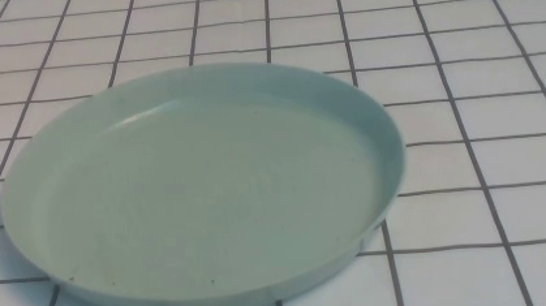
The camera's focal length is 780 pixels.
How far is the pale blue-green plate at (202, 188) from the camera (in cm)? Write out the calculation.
True size ≈ 18.1 cm
Edges: (1, 212), (403, 172)
Size in pixels = √((403 - 1)² + (212 - 172)²) = 404 px
Depth = focal length · true size / size in pixels = 780 · 18.1 / 404 = 34.9 cm
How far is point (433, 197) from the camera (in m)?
0.366
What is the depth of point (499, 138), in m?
0.398
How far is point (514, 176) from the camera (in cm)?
37.3
